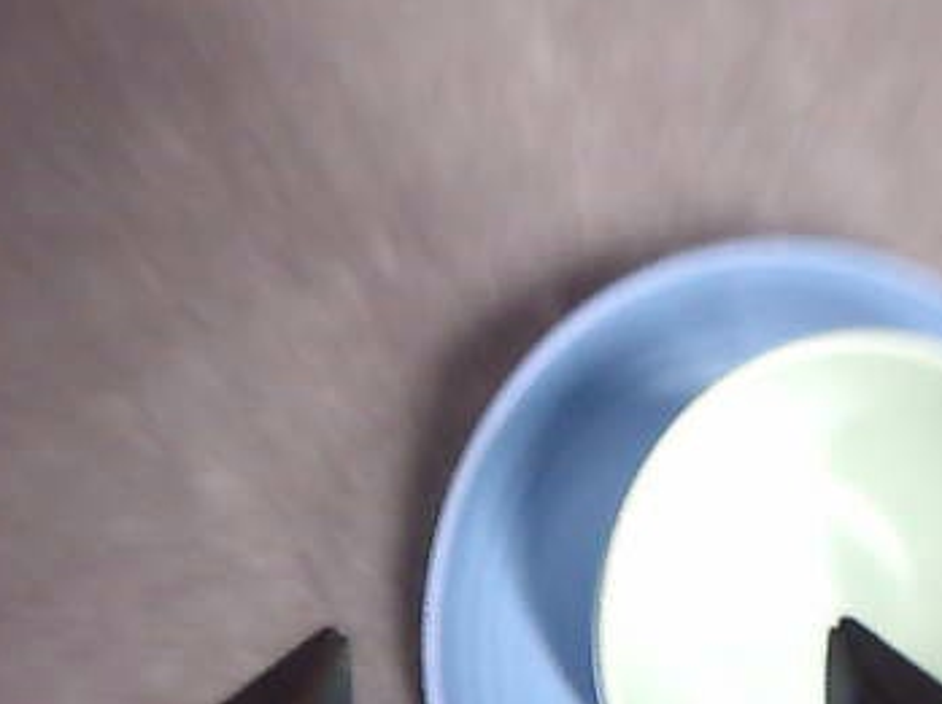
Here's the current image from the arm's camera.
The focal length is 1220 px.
fingertip distance (the green bowl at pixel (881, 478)): 8.7 in
